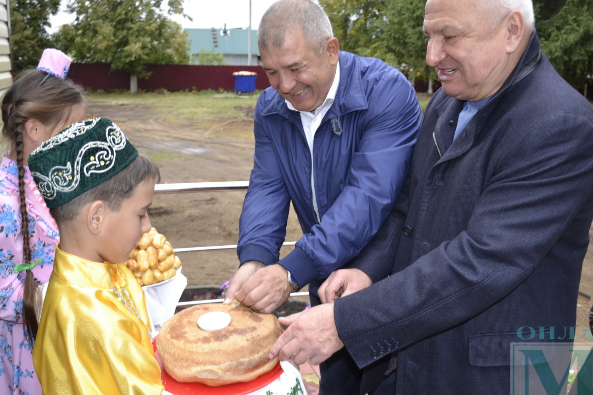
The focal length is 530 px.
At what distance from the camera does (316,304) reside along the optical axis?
277 cm

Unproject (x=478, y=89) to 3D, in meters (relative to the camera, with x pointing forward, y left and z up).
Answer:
(1.81, -0.62, 0.37)

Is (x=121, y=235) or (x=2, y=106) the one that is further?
(x=2, y=106)

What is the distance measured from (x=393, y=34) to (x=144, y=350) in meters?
16.5

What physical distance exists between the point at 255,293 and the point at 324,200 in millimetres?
691

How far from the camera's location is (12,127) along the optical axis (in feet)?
7.34

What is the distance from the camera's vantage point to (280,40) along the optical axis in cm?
219

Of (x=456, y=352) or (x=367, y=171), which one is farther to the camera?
(x=367, y=171)

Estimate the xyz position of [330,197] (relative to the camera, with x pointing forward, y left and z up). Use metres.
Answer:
(2.47, -0.16, 0.00)

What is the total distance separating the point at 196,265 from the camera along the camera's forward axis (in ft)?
24.2

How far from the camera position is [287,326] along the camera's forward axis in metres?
2.23

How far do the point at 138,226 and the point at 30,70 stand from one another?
1.18 meters

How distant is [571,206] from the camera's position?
1.59m

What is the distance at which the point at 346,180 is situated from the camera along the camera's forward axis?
2.42m

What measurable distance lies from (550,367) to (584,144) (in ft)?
2.54

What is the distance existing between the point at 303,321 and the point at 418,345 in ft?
1.54

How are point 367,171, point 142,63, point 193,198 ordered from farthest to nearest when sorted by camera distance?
point 142,63, point 193,198, point 367,171

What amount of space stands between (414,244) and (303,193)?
2.38 feet

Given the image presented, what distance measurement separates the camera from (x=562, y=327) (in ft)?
5.81

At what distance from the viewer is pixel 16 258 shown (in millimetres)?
2174

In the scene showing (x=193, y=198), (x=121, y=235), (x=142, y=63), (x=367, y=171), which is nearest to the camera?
(x=121, y=235)

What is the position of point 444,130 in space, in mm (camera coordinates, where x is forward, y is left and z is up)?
(1998, -558, 253)

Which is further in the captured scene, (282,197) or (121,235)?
(282,197)
